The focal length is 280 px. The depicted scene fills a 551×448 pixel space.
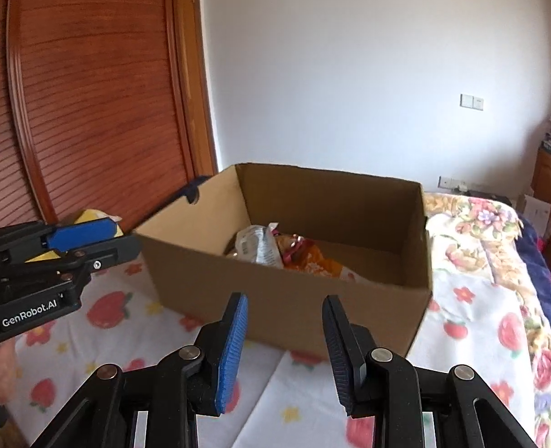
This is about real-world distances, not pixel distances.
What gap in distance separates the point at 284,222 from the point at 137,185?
723 mm

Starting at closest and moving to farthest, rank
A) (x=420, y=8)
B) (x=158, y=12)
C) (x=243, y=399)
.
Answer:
1. (x=243, y=399)
2. (x=158, y=12)
3. (x=420, y=8)

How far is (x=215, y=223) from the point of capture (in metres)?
0.421

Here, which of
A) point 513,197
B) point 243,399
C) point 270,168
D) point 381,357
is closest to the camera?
point 381,357

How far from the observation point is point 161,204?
1.085 m

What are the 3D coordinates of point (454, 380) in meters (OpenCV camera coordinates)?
(0.051, 0.045, 0.059)

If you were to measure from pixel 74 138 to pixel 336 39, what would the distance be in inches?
63.61

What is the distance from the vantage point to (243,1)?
155.8 cm

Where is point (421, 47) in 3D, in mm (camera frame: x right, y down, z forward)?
(901, -1112, 1313)

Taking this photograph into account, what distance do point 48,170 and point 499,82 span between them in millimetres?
2281

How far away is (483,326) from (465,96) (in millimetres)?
1722

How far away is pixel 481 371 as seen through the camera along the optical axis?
21.2 centimetres

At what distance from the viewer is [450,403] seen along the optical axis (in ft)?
0.182

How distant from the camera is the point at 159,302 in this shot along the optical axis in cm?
35.6

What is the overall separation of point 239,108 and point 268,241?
189.2 cm

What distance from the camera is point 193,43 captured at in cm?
172.1

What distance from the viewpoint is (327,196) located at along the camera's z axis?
1.384 feet

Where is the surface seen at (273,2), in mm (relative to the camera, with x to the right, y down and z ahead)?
(-28, -1540, 1499)

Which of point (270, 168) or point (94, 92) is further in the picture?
point (94, 92)

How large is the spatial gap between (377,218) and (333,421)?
29.1cm

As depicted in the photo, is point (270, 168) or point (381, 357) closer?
point (381, 357)

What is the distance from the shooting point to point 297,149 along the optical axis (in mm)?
2033

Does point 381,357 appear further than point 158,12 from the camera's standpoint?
No
